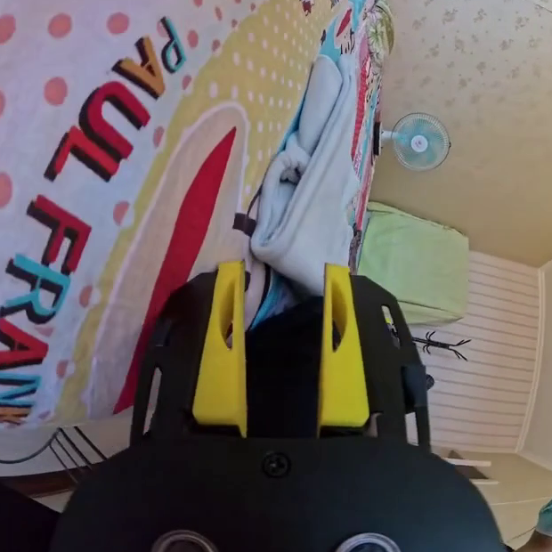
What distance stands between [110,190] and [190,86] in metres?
0.06

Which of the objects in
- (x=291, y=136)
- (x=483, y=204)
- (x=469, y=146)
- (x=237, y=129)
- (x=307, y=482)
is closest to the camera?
(x=307, y=482)

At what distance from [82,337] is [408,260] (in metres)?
2.44

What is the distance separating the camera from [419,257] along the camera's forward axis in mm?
2133

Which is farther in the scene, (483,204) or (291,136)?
(483,204)

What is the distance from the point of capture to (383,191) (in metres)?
2.14

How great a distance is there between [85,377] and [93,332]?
0.02 m

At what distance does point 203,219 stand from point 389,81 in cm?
170.0

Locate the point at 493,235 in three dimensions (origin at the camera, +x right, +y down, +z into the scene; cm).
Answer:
(221.6, -40.4, 195.8)

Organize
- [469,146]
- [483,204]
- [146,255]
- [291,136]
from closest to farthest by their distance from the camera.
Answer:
[146,255] < [291,136] < [469,146] < [483,204]

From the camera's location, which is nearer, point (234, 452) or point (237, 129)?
point (234, 452)

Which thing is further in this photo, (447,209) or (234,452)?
(447,209)

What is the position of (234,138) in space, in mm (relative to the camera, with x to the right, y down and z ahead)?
(-25, -81, 134)

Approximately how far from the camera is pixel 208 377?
0.07 metres

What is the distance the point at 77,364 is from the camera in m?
0.08

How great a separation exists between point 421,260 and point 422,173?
0.82m

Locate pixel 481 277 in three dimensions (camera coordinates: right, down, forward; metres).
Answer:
(2.268, 0.027, 2.224)

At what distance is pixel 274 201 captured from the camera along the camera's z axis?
8.07 inches

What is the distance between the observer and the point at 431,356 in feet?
7.16

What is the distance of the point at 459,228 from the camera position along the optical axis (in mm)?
2122

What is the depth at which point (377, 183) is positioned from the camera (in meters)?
2.07

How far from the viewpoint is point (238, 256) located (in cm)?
17.4
